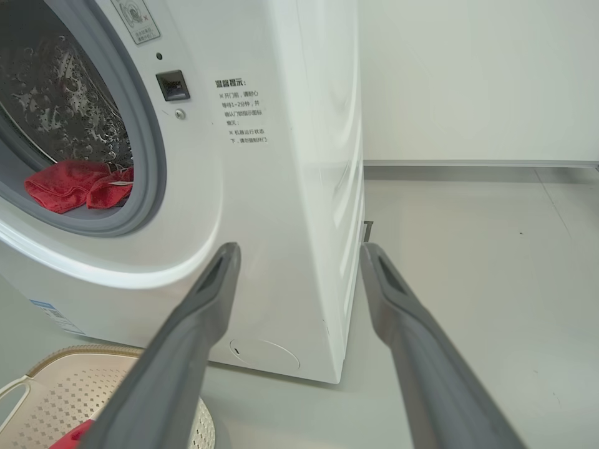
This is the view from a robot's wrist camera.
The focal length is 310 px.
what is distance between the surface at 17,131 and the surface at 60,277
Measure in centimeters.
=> ~22.7 cm
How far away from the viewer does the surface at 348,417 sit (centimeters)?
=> ~46.3 cm
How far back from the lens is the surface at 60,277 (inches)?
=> ~17.8 in
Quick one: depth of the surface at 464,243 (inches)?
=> ~28.9 in
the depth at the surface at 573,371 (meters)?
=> ~0.473 m
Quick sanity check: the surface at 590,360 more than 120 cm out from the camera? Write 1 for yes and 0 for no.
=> 0
